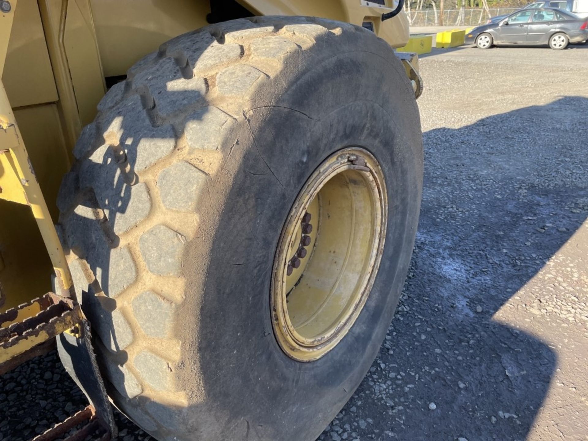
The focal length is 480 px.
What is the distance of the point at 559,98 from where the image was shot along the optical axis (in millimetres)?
7430

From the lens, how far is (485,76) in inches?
396

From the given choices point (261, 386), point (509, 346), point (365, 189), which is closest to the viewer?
point (261, 386)

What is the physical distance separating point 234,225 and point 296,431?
2.89 feet

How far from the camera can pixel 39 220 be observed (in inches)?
42.5

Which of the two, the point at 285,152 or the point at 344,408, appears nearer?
the point at 285,152

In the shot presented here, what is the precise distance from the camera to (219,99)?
3.92 ft

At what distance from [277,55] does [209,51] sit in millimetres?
193

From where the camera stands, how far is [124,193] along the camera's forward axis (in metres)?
1.17

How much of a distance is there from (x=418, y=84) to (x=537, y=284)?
4.92 feet

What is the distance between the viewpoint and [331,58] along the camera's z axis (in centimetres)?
144

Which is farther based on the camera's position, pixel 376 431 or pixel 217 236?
pixel 376 431

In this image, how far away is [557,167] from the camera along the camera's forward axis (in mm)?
4668

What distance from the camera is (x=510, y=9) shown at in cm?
3544

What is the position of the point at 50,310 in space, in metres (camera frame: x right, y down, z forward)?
(-0.58, 0.22, 1.14)

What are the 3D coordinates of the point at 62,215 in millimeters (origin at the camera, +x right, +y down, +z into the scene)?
(-630, -14, 1296)

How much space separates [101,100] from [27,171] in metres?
0.44

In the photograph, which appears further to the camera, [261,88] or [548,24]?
[548,24]

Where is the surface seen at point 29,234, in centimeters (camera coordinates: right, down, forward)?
(-81, 4, 146)

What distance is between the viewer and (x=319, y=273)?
205 centimetres

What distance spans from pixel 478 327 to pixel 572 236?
1393 mm

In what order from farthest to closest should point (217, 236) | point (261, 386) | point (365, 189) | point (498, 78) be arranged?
point (498, 78) → point (365, 189) → point (261, 386) → point (217, 236)

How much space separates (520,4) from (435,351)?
152ft
